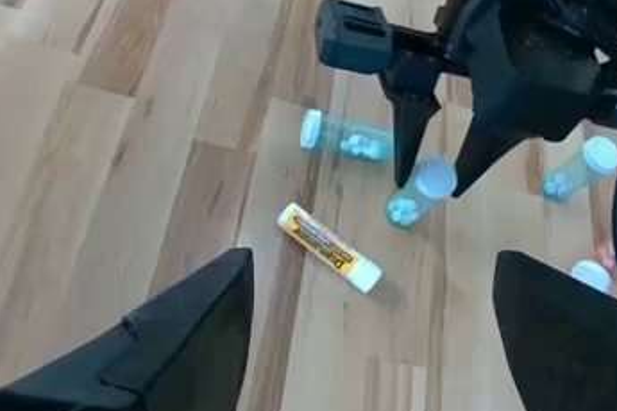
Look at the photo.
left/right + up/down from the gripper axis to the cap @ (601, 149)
It's 17.7cm to the right and 6.4cm down in the gripper's frame.

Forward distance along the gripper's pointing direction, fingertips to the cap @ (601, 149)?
Around 29.2cm forward.

